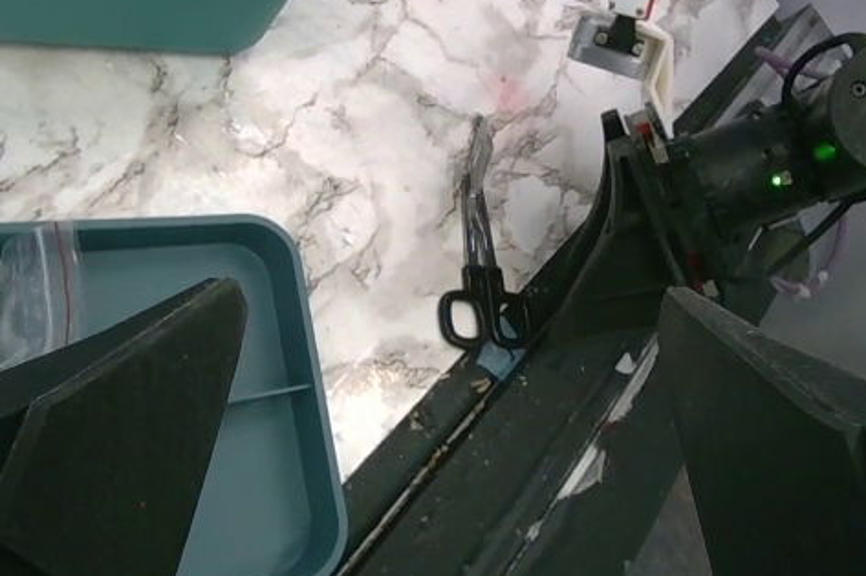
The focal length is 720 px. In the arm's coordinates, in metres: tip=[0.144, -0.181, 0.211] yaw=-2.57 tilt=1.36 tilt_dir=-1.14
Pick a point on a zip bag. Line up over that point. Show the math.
Zip bag: at (41, 291)
Where the gripper would land: (202, 430)
Error right in the image ≈ -0.072 m
Error up in the image ≈ 0.038 m
Image right, in the arm's axes = (cos(yaw), sin(yaw)) = (cos(-2.57), sin(-2.57)) = (-0.841, -0.541)
Image up, in the arm's axes = (-sin(yaw), cos(yaw)) = (0.541, -0.841)
Move = error right × image right + error up × image up = -0.072 × (-0.841, -0.541) + 0.038 × (0.541, -0.841) = (0.081, 0.007) m
Goal = tip + move = (0.144, -0.181) + (0.081, 0.007) = (0.225, -0.174) m
Length of the move = √(0.081² + 0.007²) = 0.081 m
Lined up to begin with (within 0.02 m)? 0.081 ≥ 0.02, so no
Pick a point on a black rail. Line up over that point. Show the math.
Black rail: at (579, 463)
Where the gripper would land: (202, 430)
Error right in the image ≈ 0.209 m
Error up in the image ≈ 0.000 m
Image right, in the arm's axes = (cos(yaw), sin(yaw)) = (cos(-2.57), sin(-2.57)) = (-0.841, -0.541)
Image up, in the arm's axes = (-sin(yaw), cos(yaw)) = (0.541, -0.841)
Move = error right × image right + error up × image up = 0.209 × (-0.841, -0.541) + 0.000 × (0.541, -0.841) = (-0.176, -0.113) m
Goal = tip + move = (0.144, -0.181) + (-0.176, -0.113) = (-0.032, -0.294) m
Length of the move = √((-0.176)² + (-0.113)²) = 0.209 m
Lined up to begin with (within 0.02 m)? 0.209 ≥ 0.02, so no
